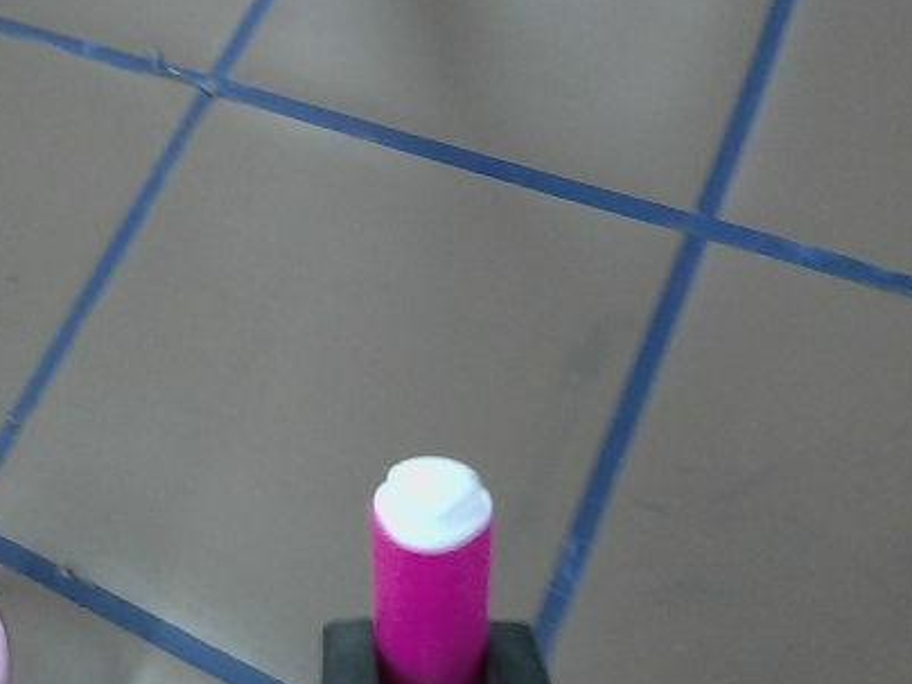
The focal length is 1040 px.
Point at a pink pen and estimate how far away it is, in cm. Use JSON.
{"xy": [432, 504], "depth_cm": 13.9}
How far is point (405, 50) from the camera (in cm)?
51.1
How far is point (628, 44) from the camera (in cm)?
48.5
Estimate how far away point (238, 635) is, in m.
0.412
